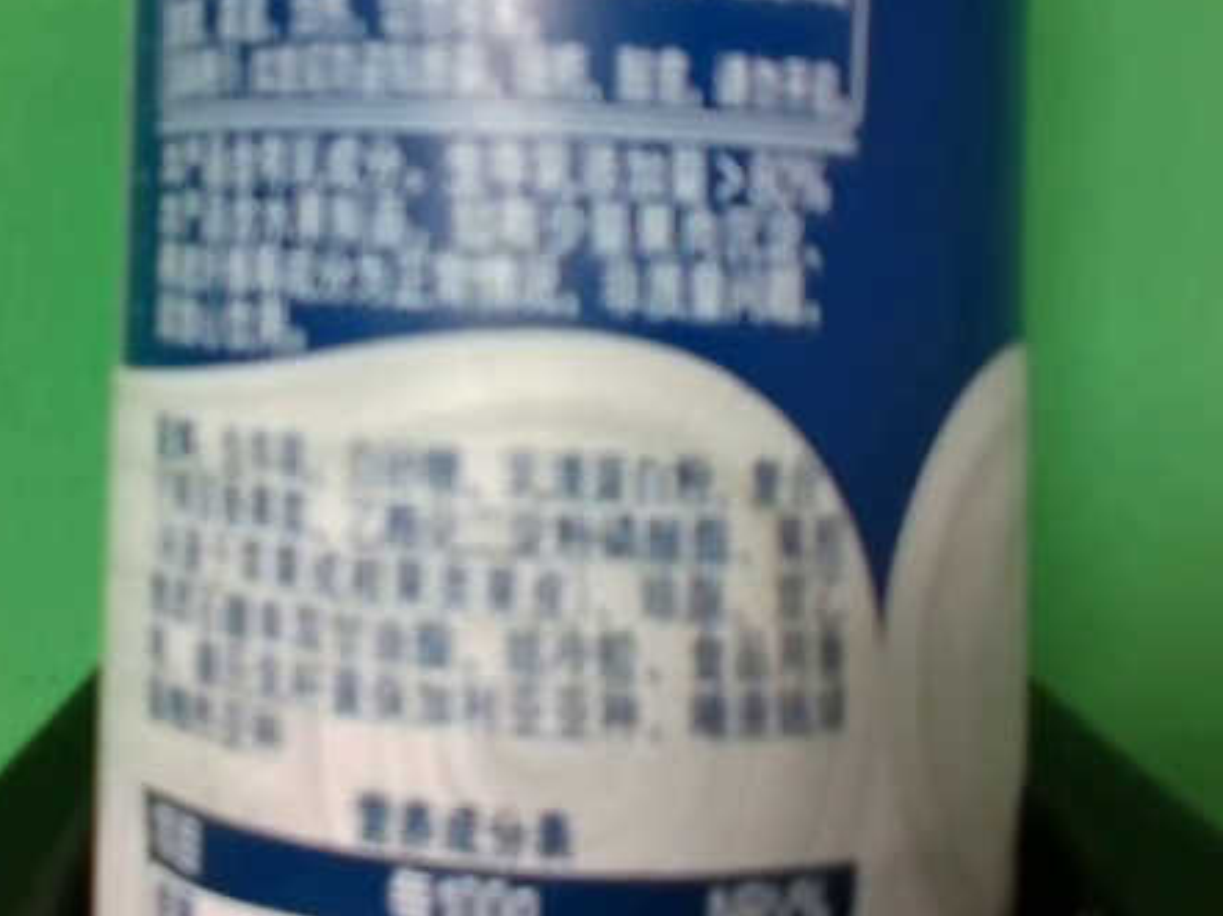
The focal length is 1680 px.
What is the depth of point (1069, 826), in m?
0.086
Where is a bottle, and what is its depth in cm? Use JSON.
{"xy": [576, 322], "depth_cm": 7.3}
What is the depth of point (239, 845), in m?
0.077
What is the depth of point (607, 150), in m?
0.073
